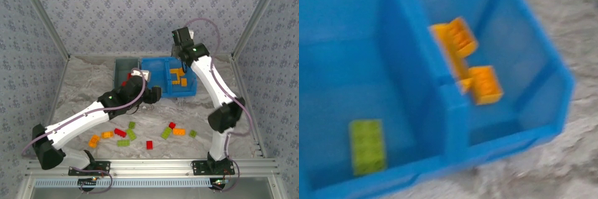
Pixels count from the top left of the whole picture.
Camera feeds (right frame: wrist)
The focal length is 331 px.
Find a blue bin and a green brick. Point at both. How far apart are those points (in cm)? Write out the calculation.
Blue bin: at (373, 183), depth ≈ 30.5 cm
Green brick: at (367, 146), depth ≈ 35.5 cm
Offset across the image ≈ 4.0 cm
Depth offset = 35.5 − 30.5 = 5.0 cm
Straight-line distance = √(offset across the image² + depth offset²) = √(4.0² + 5.0²) = 6.4 cm
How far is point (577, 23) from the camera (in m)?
0.619
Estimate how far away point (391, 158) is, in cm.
37.9
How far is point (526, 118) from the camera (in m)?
0.442
